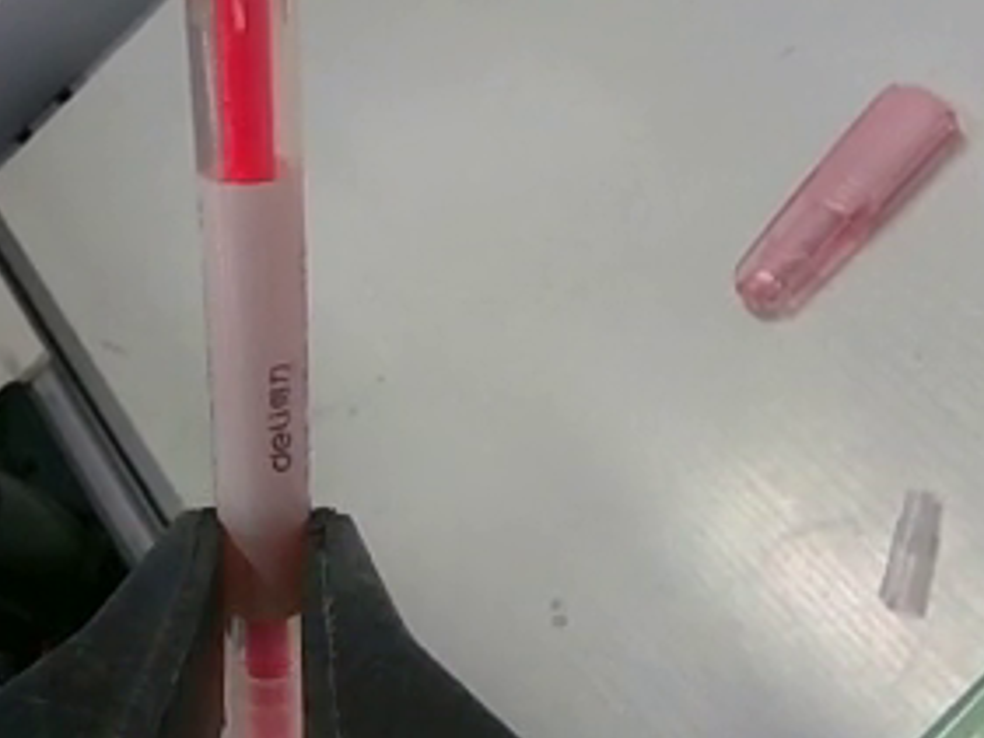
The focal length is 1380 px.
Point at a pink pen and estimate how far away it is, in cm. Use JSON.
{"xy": [905, 134], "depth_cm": 42.2}
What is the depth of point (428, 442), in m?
0.477
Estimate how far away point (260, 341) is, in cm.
13.0
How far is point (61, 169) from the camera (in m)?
0.661
